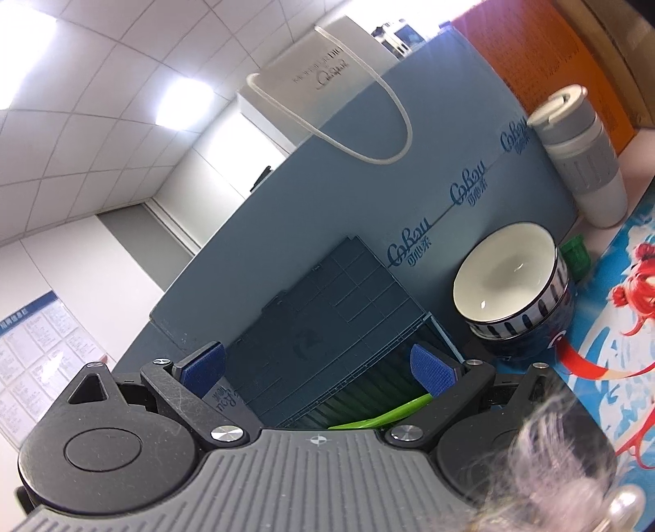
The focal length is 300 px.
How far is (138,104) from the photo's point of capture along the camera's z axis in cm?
203.0

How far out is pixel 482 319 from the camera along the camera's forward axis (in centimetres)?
21.4

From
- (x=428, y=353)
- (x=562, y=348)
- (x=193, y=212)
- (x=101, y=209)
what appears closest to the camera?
(x=428, y=353)

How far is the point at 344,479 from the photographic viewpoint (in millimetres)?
44

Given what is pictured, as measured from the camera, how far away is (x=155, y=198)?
3.865 metres

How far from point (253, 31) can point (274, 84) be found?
122.26 inches

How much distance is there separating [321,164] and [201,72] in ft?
9.899

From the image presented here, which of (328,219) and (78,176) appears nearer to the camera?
(328,219)

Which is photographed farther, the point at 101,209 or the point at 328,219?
the point at 101,209

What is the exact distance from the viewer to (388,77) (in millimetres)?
240

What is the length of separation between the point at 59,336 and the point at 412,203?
2.508 metres

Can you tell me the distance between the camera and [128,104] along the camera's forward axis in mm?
1908

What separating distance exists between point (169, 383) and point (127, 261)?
3.375 metres

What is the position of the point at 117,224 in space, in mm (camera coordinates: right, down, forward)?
(-2346, -568, 3048)

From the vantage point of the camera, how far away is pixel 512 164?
0.256 metres

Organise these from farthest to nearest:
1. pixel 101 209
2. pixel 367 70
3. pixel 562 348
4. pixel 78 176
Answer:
pixel 101 209 > pixel 78 176 > pixel 367 70 > pixel 562 348

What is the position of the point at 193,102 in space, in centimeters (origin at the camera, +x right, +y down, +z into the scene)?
(-131.9, -183.5, 275.1)

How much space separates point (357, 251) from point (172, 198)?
4.212 metres

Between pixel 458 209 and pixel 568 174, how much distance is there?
13.6 centimetres

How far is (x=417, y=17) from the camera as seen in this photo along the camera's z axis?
104.05 inches

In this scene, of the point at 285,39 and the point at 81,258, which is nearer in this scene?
the point at 81,258

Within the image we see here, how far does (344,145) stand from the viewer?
0.256m

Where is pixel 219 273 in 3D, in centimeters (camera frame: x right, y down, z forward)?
(-9.3, 0.1, 28.7)
